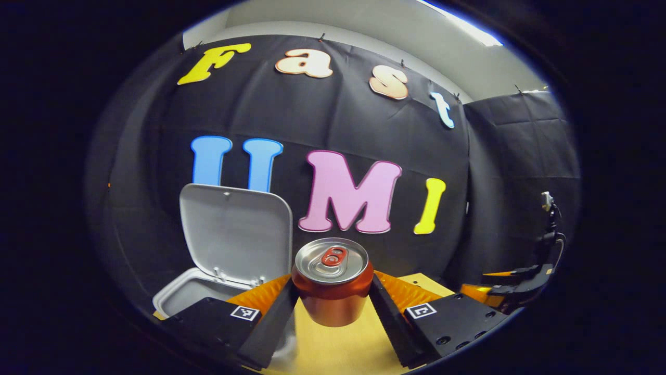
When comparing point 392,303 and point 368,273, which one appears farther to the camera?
point 368,273

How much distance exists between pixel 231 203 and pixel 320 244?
168 millimetres

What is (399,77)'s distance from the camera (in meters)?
0.568

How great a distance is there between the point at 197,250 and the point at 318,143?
1.572 feet

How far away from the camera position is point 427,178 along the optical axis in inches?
24.76

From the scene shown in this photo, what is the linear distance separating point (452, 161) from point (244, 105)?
3.081 feet

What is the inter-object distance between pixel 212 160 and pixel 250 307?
0.547 meters

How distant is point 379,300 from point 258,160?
1.701 feet

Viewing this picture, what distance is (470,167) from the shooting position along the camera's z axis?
27.06 inches

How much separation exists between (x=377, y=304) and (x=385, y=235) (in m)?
0.578

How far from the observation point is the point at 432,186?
63.9 cm

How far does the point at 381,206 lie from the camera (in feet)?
1.969

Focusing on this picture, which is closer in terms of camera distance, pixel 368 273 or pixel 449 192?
pixel 368 273

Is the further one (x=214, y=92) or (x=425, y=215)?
(x=425, y=215)

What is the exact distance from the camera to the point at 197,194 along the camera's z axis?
0.194 metres

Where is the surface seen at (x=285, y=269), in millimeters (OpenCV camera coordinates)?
(-80, 144, 242)

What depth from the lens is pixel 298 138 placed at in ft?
1.668

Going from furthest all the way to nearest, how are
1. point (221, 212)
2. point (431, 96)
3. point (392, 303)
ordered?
point (431, 96)
point (221, 212)
point (392, 303)

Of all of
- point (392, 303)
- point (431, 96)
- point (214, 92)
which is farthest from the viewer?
point (431, 96)

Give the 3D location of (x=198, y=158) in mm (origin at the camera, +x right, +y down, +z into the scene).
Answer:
(-461, -132, 419)

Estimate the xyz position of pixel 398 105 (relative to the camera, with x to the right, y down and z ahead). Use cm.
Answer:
(27.1, -41.3, 56.7)

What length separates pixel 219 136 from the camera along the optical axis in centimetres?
43.5

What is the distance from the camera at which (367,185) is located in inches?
22.66
